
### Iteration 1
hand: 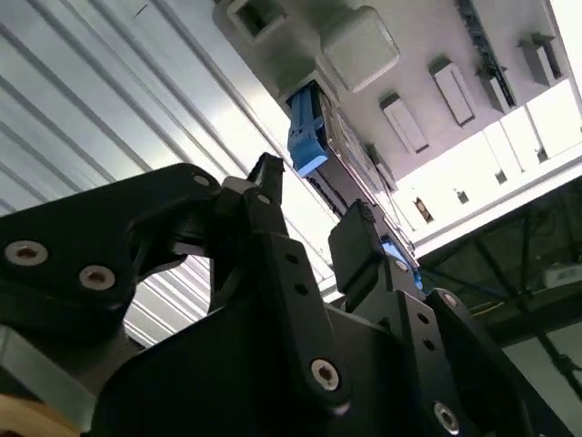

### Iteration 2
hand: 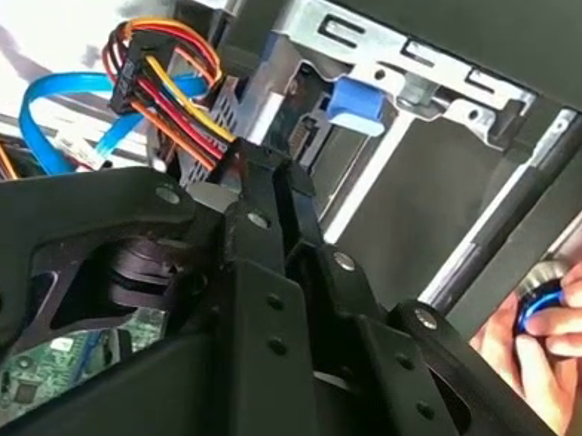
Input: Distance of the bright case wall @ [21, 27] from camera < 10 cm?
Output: no
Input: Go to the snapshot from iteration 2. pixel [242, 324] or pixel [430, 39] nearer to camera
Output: Pixel [242, 324] is the nearer one.
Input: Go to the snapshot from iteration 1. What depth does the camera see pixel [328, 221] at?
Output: Roughly 39.3 cm from the viewpoint.
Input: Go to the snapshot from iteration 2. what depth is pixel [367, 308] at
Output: It's 11.7 cm away.
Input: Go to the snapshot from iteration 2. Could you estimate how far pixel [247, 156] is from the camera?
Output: Its depth is about 14.7 cm.
